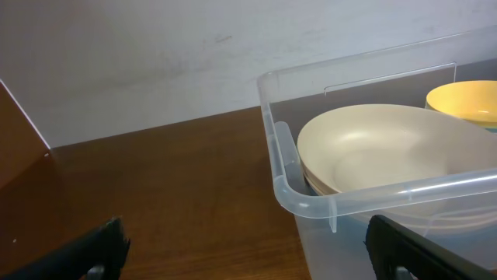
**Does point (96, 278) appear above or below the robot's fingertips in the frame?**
below

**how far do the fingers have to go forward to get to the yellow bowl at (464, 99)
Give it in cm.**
approximately 28.6 cm

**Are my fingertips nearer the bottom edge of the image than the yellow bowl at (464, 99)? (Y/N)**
Y

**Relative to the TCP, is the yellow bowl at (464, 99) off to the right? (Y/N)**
Y

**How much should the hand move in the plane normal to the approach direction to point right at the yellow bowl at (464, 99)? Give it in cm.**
31.6 cm to the right; 3.6 cm down

